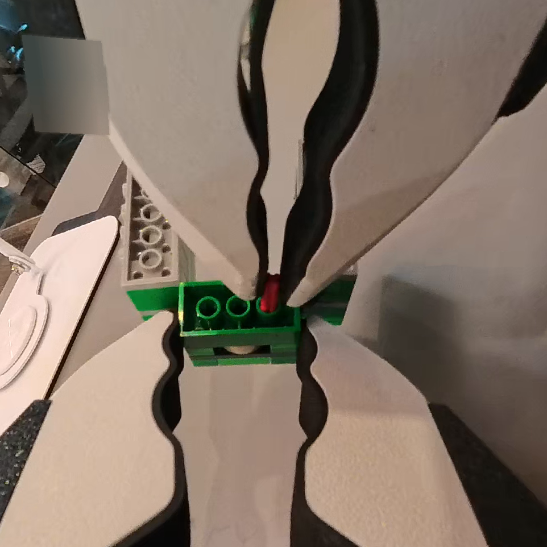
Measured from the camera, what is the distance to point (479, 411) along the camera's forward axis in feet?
0.430

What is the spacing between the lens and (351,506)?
0.068 m

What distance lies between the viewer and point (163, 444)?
7.7cm

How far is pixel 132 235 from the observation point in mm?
135

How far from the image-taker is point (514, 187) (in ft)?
0.552

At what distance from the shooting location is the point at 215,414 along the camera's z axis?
0.190 meters

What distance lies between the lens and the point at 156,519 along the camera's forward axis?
6.3 centimetres

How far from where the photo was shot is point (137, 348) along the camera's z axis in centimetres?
10.5

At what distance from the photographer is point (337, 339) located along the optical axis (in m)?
0.115

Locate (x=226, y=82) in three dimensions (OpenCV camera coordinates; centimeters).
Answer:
(-0.7, -2.6, 7.1)

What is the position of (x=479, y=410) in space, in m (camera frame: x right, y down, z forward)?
(0.058, 0.041, 0.131)
